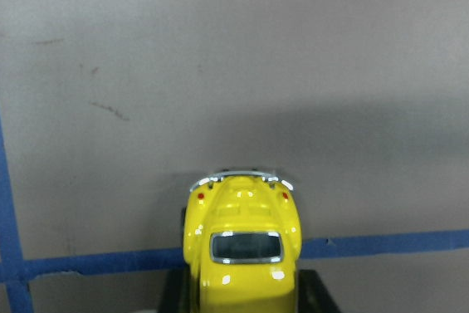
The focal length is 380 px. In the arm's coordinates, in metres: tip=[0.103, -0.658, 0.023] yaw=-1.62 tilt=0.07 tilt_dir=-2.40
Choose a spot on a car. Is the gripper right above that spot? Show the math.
Car: at (241, 225)
Spot straight below the gripper: (241, 292)
Offset right in the picture ~ -0.001 m
Offset up in the picture ~ 0.033 m
Picture right, in the arm's axes = (cos(yaw), sin(yaw)) = (cos(-1.62), sin(-1.62)) = (-0.049, -0.999)
Picture up, in the arm's axes = (-sin(yaw), cos(yaw)) = (0.999, -0.049)
Move = offset right * picture right + offset up * picture up = -0.001 * (-0.049, -0.999) + 0.033 * (0.999, -0.049) = (0.033, -0.001) m
Target = tip + move = (0.103, -0.658) + (0.033, -0.001) = (0.136, -0.659) m
Distance to move = sqrt(0.033**2 + (-0.001)**2) = 0.033 m
Lined up (within 0.02 m)? 0.033 >= 0.02, so no
